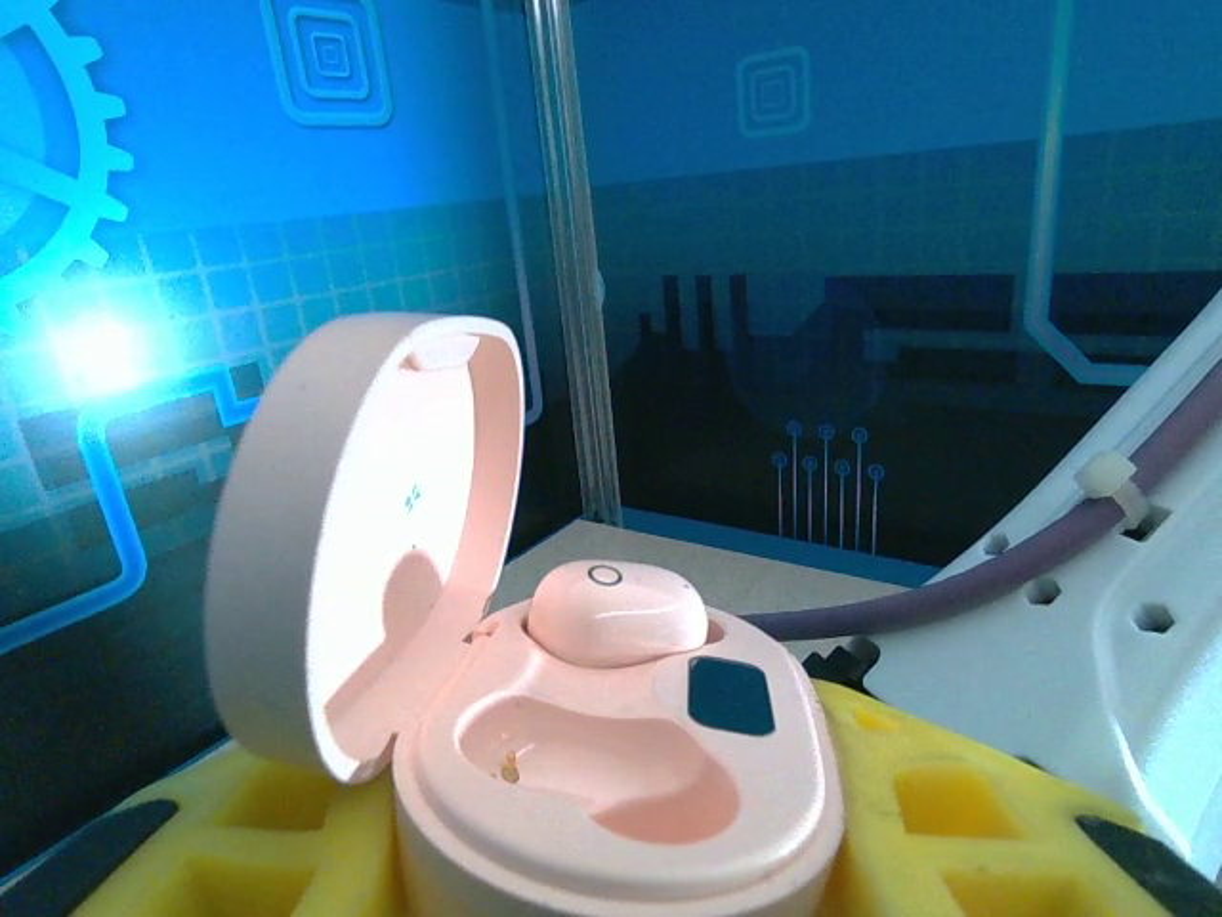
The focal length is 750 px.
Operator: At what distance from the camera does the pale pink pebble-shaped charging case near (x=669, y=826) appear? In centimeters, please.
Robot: 6.0 centimeters.
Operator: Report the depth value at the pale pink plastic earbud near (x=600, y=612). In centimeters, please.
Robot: 8.1 centimeters.
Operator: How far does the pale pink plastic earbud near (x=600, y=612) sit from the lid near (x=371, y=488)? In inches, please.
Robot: 1.1 inches.
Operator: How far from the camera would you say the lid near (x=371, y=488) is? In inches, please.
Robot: 2.8 inches.
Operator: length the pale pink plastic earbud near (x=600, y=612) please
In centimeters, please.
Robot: 2.1 centimeters.
